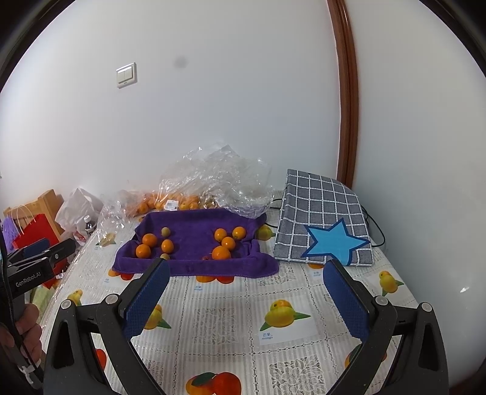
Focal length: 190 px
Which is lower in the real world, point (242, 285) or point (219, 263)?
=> It's point (242, 285).
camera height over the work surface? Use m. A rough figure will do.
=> It's 0.31 meters up.
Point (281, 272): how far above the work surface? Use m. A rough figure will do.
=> It's 0.00 meters up.
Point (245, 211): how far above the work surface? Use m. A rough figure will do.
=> Its height is 0.04 meters.
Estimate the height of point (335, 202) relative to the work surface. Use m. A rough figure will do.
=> It's 0.05 meters up.
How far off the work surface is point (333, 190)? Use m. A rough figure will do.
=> Its height is 0.07 meters.
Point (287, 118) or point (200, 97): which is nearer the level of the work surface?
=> It's point (287, 118).
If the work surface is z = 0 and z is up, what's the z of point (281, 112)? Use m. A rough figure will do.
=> It's 0.29 meters up.
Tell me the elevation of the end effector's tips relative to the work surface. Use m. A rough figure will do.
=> The drop is 0.22 meters.
